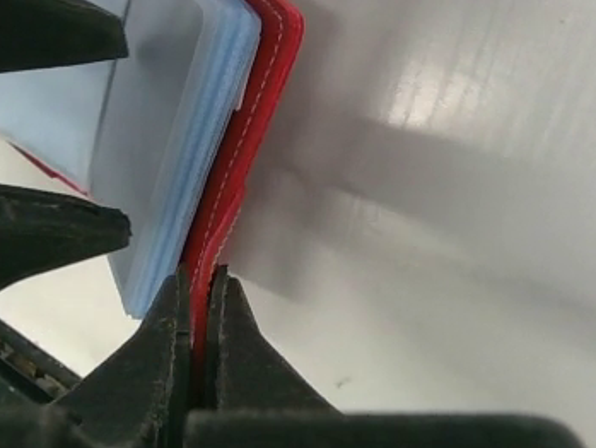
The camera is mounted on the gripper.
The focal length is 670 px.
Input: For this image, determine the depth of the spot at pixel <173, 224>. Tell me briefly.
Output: Around 0.163 meters.
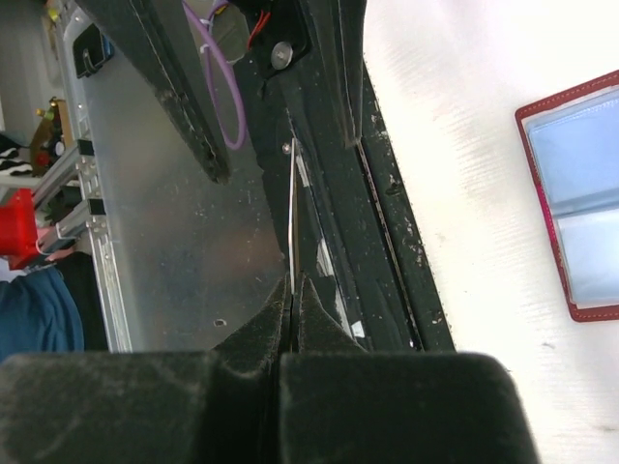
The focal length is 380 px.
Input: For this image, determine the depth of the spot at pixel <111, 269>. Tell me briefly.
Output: Around 0.675 meters.
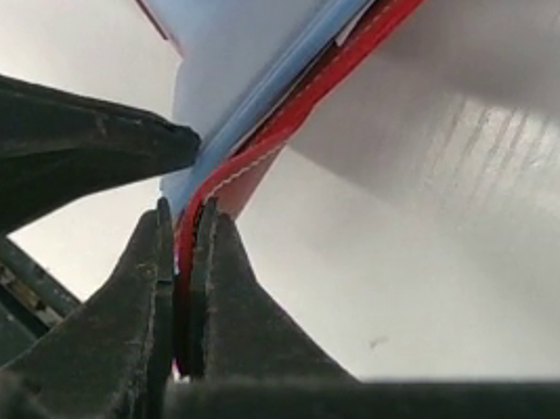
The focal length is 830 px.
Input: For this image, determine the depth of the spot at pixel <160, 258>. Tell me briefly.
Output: Around 0.117 meters.
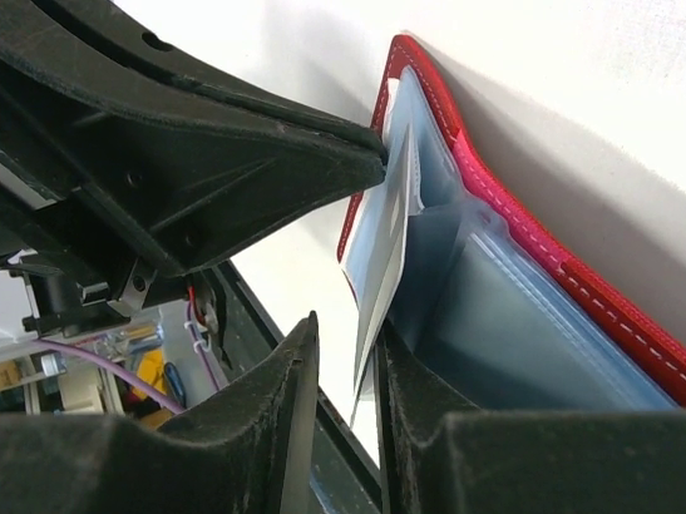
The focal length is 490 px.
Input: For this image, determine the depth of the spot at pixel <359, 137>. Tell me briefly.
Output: Around 0.165 meters.
